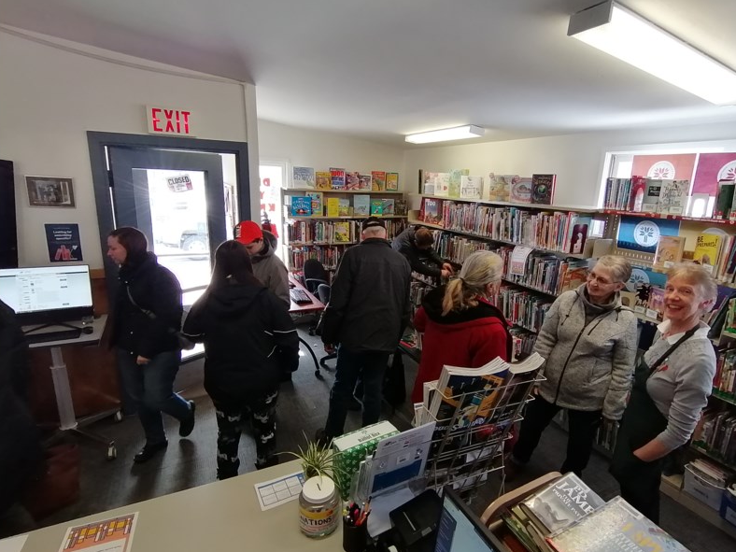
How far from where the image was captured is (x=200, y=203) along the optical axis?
327cm

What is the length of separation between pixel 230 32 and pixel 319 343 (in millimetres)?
3154

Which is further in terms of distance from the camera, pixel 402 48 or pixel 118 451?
pixel 118 451

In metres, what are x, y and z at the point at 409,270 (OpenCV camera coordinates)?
(0.29, -0.04, 2.47)

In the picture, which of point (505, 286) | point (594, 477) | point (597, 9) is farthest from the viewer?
point (505, 286)

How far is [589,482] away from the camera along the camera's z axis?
2.34m

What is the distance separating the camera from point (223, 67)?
271cm

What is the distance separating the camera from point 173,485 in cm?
237

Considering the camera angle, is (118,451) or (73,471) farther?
(118,451)

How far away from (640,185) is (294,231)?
4131 millimetres

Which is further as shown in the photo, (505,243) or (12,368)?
(505,243)

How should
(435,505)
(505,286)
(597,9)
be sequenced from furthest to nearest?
(505,286), (597,9), (435,505)

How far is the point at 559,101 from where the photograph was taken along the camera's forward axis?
251 cm

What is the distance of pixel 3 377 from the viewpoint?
152 cm

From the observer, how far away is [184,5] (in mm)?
1823

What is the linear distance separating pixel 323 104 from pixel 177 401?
2.87 m

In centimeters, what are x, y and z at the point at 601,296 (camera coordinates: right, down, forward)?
(124, 11, 186)

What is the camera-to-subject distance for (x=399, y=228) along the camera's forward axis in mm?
5995

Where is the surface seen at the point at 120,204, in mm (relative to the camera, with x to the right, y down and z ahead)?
(-1811, -529, 2888)

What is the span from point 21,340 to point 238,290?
843 mm

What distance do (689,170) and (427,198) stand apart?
2.62 metres

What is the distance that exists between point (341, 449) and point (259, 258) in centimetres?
196

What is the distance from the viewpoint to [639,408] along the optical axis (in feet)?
5.17
